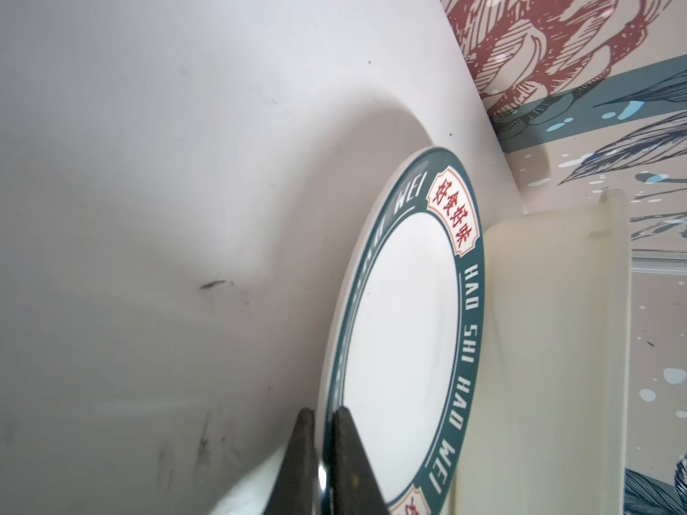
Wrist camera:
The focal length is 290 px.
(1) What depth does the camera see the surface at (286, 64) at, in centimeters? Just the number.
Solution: 8.6
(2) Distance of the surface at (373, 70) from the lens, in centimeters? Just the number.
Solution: 12.5
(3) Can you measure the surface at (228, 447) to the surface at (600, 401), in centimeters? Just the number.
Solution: 19.7
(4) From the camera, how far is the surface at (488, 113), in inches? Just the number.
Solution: 12.2
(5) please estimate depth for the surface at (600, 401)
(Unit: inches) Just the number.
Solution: 6.8
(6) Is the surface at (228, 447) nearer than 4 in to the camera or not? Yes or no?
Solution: yes
